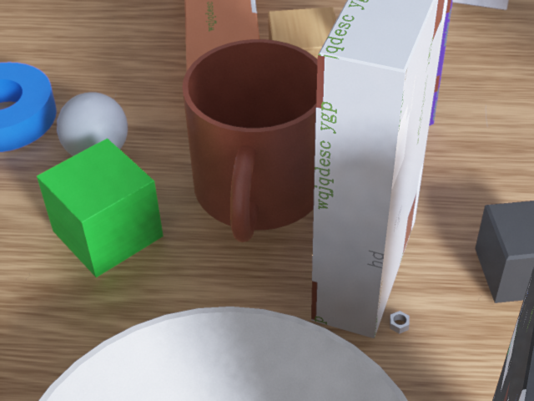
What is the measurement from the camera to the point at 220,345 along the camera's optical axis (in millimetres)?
412

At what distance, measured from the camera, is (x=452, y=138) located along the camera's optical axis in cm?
56.0

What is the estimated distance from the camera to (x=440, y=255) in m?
0.493

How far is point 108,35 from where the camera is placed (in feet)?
2.112

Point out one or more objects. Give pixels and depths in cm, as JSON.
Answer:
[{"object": "ball", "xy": [91, 122], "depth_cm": 52.1}, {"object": "cube", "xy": [102, 206], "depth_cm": 46.1}]

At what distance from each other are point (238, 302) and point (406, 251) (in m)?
0.100

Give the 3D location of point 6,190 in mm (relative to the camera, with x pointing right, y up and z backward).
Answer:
(-158, 6, -536)

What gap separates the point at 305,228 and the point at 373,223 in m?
0.118

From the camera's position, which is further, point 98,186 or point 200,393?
point 98,186

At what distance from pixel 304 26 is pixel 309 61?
8.1 cm

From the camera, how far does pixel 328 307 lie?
17.73 inches

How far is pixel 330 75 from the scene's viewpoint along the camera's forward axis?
1.128 feet

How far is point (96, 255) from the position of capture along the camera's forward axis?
0.476m

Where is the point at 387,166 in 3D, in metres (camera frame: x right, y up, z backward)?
(0.050, 0.014, -0.367)

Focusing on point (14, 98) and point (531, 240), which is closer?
point (531, 240)

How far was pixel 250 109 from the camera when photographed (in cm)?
54.4

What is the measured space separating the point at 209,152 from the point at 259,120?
8.2 cm

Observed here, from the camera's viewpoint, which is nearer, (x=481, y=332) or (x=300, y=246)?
(x=481, y=332)
